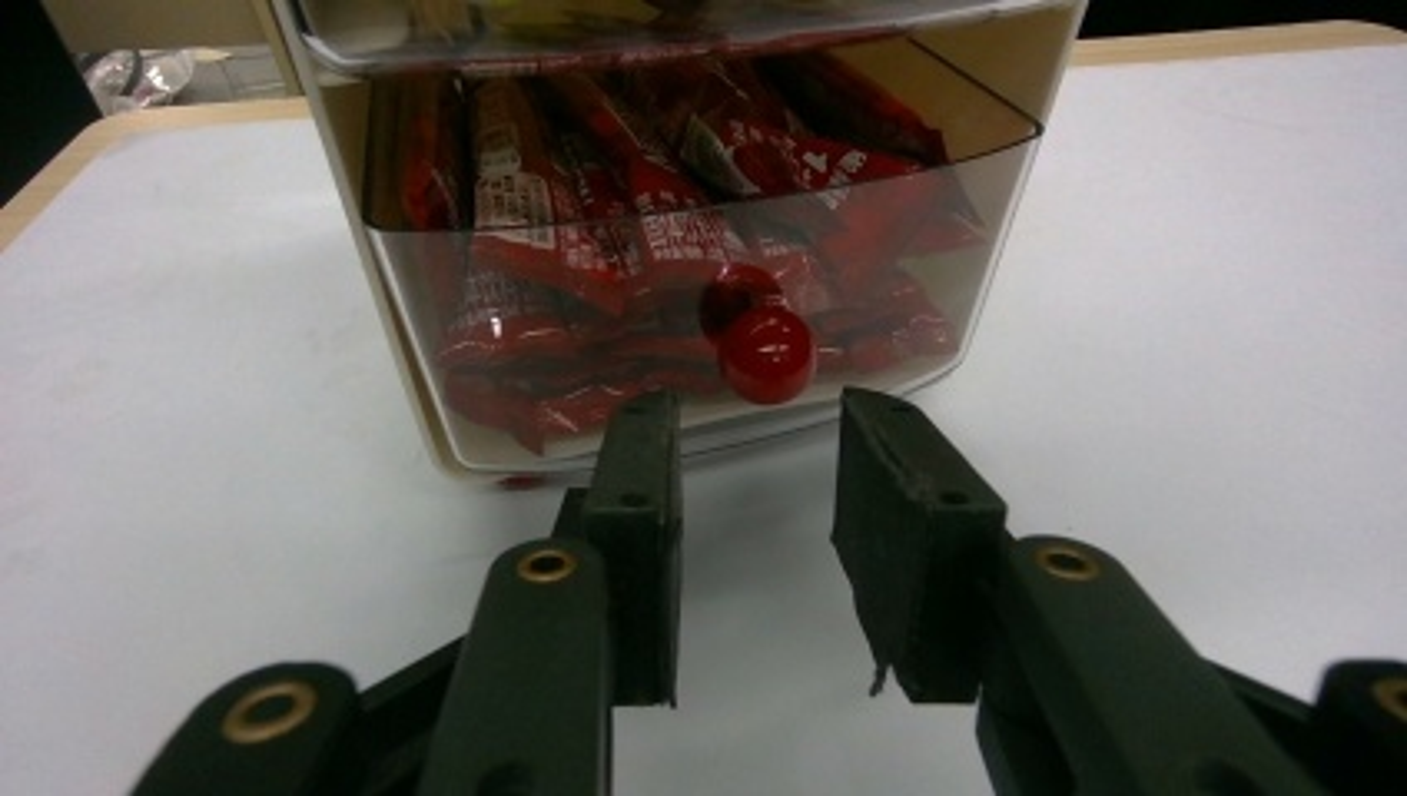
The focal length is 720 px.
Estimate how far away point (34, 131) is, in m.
0.991
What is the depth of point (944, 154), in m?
0.137
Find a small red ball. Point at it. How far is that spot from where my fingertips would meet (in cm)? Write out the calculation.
Where the fingertips would meet: pixel (765, 446), depth ≈ 11.4 cm
Small red ball: pixel (768, 343), depth ≈ 12.0 cm
Forward = object depth − fingertip depth = 12.0 − 11.4 = 0.6 cm
Right of the fingertips ≈ 0.1 cm
Down from the fingertips ≈ -1.7 cm
Total distance = √(forward² + right² + down²) = √(0.6² + 0.1² + (-1.7)²) = 1.8 cm
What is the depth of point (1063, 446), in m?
0.189
